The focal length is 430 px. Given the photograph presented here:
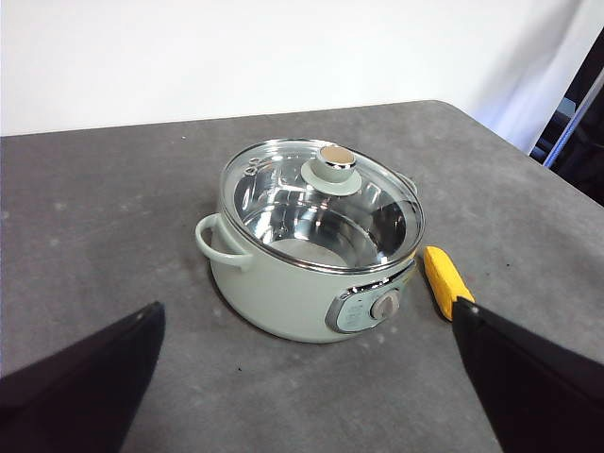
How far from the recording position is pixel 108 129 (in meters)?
0.751

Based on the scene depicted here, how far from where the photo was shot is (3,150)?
2.138 feet

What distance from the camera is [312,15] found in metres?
0.826

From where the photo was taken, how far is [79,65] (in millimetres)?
675

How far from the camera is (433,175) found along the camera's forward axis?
855 mm

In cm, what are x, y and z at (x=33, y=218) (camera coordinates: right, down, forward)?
(-36.0, -1.2, 56.3)

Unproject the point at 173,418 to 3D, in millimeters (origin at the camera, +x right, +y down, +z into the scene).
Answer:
(-129, 182, 410)

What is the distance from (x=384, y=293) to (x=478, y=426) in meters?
0.182

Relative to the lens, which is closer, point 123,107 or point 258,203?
point 258,203

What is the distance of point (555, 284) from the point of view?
67.4cm

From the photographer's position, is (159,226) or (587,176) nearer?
(159,226)

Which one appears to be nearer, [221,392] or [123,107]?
[221,392]

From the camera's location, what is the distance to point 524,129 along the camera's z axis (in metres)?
1.577

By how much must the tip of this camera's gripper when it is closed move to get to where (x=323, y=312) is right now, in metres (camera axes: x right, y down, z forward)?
(0.015, 0.061, 0.305)

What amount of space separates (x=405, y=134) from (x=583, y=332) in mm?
536

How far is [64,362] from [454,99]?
1298 millimetres

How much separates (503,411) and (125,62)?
0.764 m

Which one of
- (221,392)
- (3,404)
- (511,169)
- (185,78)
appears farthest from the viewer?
(511,169)

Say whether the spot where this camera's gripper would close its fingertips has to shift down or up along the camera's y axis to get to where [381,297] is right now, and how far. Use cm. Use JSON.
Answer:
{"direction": "down", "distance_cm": 4.6}

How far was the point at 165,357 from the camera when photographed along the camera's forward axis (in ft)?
1.495

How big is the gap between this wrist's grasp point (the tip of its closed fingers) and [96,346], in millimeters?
59

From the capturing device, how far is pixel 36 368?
89 millimetres

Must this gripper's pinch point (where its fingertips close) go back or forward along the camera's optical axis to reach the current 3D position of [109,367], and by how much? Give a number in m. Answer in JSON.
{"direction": "back", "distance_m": 0.033}

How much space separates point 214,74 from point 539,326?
2.243ft

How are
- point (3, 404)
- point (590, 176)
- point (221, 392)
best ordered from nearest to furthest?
point (3, 404), point (221, 392), point (590, 176)

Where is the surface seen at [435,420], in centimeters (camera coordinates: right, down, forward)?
(13.6, 20.7, 46.2)

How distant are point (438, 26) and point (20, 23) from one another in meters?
0.843
